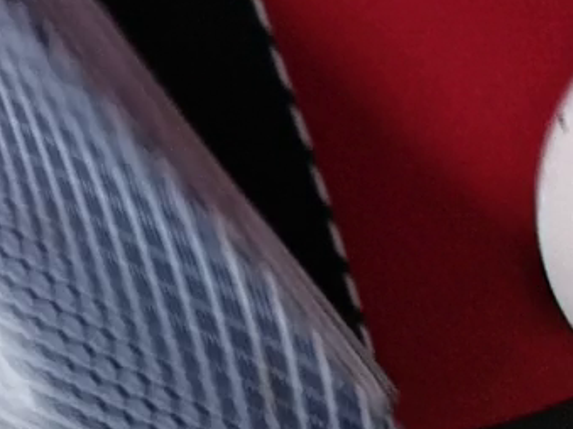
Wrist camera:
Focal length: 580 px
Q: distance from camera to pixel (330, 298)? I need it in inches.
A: 3.0 in.
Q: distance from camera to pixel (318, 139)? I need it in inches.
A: 2.8 in.
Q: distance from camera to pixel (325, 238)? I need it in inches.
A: 2.9 in.
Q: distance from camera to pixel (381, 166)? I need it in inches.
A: 2.8 in.
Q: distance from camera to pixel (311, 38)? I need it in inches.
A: 2.6 in.
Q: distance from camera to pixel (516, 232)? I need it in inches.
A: 2.7 in.
